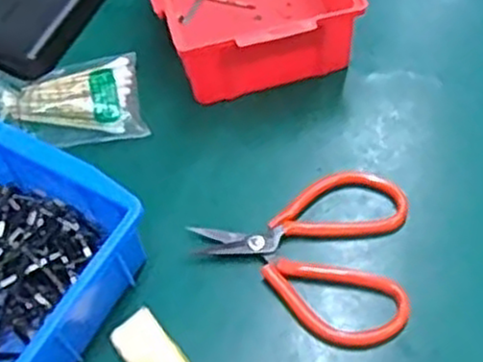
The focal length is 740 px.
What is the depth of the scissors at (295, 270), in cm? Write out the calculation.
Opposite edges: (188, 230), (399, 230)
Actual size across the view: about 12.1 cm
Size in the image = 399 - 188 = 211 px
Depth = focal length * actual size / size in the image = 740 * 12.1 / 211 = 42.4 cm
